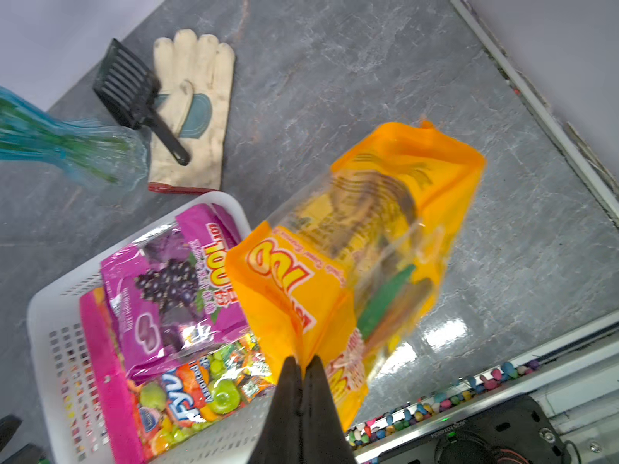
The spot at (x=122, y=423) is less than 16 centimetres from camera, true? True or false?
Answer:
false
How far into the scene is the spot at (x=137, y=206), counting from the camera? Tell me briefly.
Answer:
About 42.2 centimetres from the camera.
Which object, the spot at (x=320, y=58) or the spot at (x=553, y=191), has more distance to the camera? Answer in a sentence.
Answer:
The spot at (x=320, y=58) is farther.
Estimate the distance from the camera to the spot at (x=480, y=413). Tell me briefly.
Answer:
31.5 centimetres, roughly.
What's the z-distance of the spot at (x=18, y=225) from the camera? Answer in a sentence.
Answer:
It's 47.2 centimetres away.
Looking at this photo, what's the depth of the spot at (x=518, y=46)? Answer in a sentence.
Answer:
I'd estimate 31.2 centimetres.
